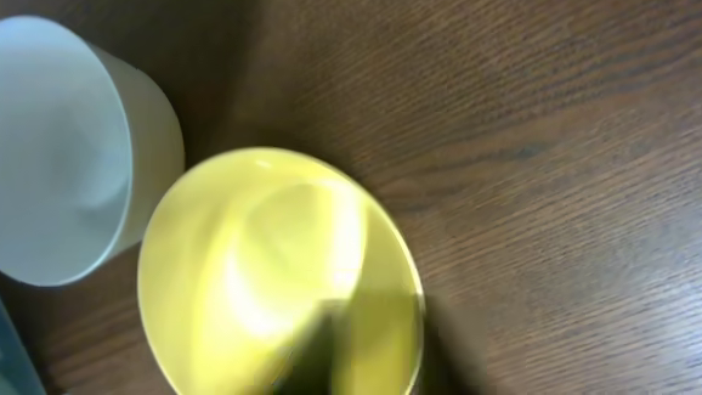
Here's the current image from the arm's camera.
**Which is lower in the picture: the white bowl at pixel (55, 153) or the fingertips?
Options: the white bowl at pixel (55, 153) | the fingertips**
the fingertips

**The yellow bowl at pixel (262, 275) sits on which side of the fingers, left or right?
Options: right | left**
left

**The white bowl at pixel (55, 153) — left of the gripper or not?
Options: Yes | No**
Yes

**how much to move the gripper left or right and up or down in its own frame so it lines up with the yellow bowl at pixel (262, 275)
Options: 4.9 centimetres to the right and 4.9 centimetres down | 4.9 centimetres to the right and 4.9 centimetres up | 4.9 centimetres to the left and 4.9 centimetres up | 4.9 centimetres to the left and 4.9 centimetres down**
4.9 centimetres to the left and 4.9 centimetres down

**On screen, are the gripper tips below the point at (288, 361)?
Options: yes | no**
no

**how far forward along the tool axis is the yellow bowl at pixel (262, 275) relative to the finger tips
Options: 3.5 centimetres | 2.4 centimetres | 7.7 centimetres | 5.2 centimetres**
7.7 centimetres

